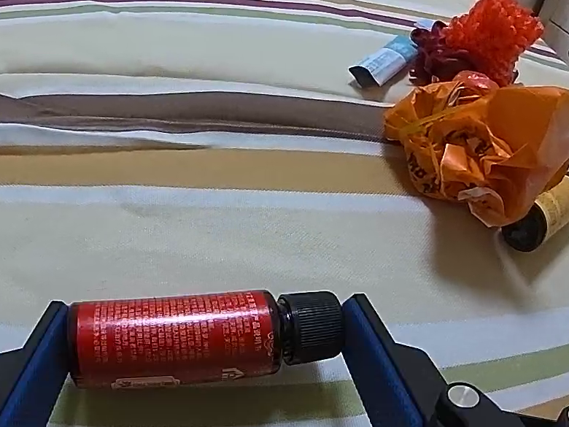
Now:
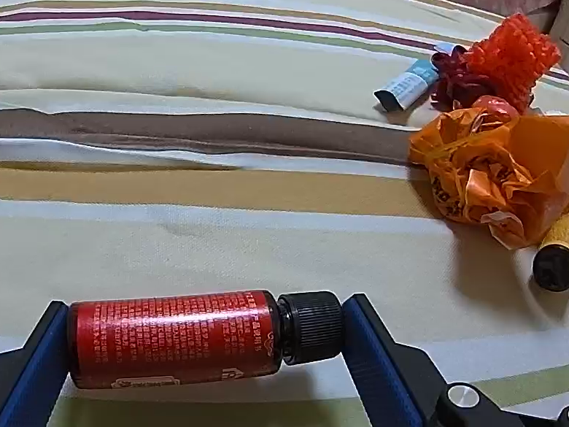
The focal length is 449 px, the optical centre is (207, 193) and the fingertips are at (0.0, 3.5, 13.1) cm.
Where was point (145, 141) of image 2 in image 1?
[110, 122]
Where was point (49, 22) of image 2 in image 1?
[21, 7]
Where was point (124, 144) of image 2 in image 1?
[89, 126]
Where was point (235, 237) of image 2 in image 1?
[200, 217]
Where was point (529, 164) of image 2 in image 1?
[508, 138]
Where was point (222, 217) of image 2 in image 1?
[187, 197]
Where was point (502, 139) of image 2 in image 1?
[480, 112]
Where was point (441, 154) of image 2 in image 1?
[416, 129]
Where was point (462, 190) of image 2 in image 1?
[438, 166]
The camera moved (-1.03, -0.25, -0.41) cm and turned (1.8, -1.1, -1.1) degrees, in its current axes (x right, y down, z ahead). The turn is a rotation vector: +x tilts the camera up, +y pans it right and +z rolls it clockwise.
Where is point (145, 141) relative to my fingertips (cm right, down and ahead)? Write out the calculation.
Same point in image 1: (110, 122)
Lens distortion: too large to triangulate
Depth by eye ≈ 19.5 cm
Right of the camera = (x - centre x) × depth / focal length = (145 - 207) × 19.5 / 449 = -2.7 cm
Down from the camera = (y - centre y) × depth / focal length = (141 - 193) × 19.5 / 449 = -2.3 cm
Offset = (right, down, depth) - fingertips = (-2.7, -2.3, 19.5) - (0.0, 3.5, 13.1) = (-2.7, -5.8, 6.4) cm
Is that point where the fingertips would close? no
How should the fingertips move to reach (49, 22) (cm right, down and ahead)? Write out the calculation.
Same point in image 1: (21, 7)
Lens distortion: too large to triangulate
Depth by eye ≈ 27.4 cm
Right of the camera ≈ -10.7 cm
Down from the camera ≈ -11.6 cm
Offset = (right, down, depth) - fingertips = (-10.7, -11.6, 27.4) - (0.0, 3.5, 13.1) = (-10.7, -15.1, 14.3) cm
Is that point where the fingertips would close? no
